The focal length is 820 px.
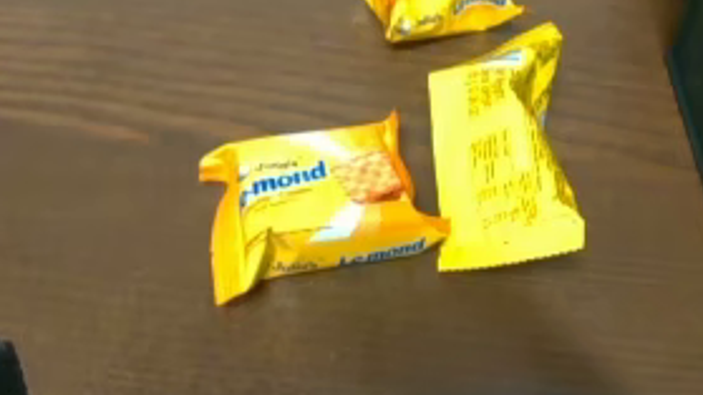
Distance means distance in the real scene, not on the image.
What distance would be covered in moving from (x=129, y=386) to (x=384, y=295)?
0.086 meters

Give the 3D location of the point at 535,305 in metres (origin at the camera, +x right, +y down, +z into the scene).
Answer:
(0.063, 0.037, 0.284)

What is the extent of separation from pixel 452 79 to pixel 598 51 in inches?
4.14

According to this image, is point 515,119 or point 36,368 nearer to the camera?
point 36,368

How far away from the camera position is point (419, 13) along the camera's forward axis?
0.356 m

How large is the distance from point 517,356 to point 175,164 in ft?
0.487

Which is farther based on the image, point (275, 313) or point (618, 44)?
point (618, 44)

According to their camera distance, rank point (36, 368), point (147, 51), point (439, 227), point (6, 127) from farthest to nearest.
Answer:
point (147, 51), point (6, 127), point (439, 227), point (36, 368)

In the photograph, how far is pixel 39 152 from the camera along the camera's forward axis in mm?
328

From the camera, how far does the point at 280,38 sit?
1.244 feet

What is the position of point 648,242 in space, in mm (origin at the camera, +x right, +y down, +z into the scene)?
(111, 17, 303)

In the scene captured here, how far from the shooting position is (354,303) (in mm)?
284

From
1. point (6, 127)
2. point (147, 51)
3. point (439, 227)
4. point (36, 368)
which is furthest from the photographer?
point (147, 51)

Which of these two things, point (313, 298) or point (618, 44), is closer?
point (313, 298)

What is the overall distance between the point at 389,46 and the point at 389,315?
0.145 metres

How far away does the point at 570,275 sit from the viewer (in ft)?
0.958

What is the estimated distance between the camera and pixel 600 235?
304 millimetres

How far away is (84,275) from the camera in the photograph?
0.950ft

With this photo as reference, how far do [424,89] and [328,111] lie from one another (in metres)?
0.044

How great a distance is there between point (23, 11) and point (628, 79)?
0.285 meters

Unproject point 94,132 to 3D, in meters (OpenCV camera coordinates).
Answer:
(-0.103, -0.027, 0.336)

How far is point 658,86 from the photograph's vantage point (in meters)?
0.361

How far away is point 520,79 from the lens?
0.992 ft
